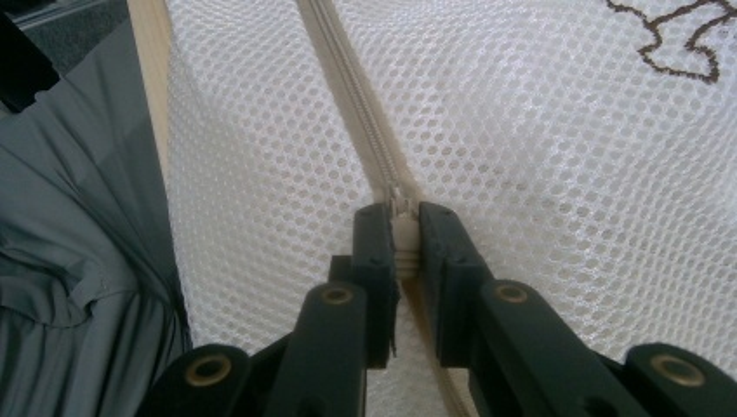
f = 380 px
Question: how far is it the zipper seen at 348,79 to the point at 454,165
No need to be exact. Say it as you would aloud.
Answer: Four centimetres

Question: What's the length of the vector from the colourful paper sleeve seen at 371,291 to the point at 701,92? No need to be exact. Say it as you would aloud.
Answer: No colourful paper sleeve in this image

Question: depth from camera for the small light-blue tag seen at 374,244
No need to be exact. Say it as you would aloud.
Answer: Not in frame

